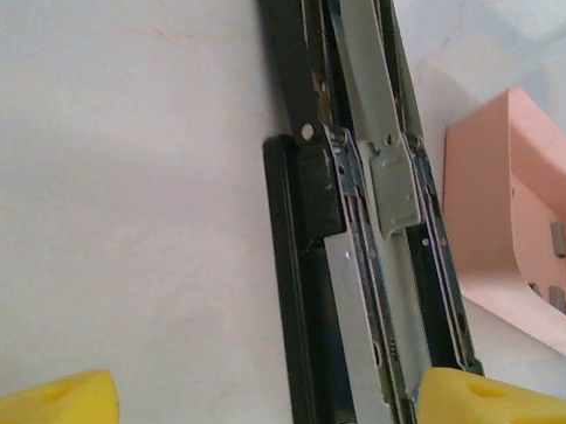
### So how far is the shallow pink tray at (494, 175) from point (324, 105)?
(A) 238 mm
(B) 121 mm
B

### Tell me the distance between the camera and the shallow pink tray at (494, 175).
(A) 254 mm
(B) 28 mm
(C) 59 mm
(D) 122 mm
A

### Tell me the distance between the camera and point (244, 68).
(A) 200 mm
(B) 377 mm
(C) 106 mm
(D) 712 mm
A

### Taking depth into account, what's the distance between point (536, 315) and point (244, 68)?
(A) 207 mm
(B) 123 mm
A

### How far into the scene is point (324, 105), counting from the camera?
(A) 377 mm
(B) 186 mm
B

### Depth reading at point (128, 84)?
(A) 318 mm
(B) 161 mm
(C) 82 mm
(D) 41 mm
B

